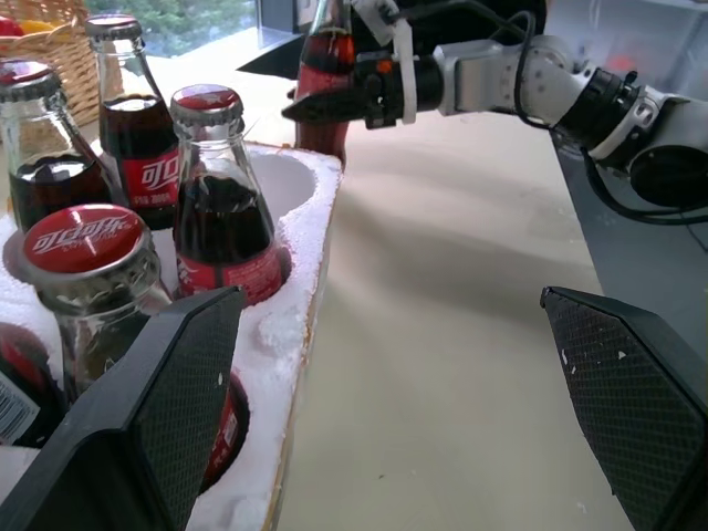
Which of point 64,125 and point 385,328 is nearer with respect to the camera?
point 64,125

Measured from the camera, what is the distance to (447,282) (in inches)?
13.86

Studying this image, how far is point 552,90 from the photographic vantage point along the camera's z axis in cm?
34.0

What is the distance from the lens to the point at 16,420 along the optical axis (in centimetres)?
14.6

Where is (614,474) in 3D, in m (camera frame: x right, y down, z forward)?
(0.045, 0.036, 0.074)

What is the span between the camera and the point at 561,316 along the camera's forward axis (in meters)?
0.094

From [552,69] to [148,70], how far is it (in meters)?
0.286

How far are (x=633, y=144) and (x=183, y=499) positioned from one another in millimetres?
387

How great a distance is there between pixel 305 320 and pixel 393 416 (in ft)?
0.356

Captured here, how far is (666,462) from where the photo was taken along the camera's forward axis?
62 millimetres

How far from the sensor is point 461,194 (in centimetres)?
45.7

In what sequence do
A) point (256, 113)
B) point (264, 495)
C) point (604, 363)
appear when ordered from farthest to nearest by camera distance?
point (256, 113), point (264, 495), point (604, 363)

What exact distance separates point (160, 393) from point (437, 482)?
21.0cm

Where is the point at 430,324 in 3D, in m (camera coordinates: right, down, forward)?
(0.055, 0.041, 0.317)

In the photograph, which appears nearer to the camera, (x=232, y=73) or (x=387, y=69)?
(x=387, y=69)

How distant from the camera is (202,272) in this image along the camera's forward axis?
0.631ft

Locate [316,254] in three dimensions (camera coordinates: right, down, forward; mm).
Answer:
(-19, -6, 217)

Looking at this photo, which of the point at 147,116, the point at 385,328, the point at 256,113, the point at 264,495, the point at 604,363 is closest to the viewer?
the point at 604,363

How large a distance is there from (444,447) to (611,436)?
0.189m

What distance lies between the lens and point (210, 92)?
0.168 metres

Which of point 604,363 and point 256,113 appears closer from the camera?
point 604,363

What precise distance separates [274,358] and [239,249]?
2.02 inches

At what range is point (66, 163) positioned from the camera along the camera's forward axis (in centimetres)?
18.3
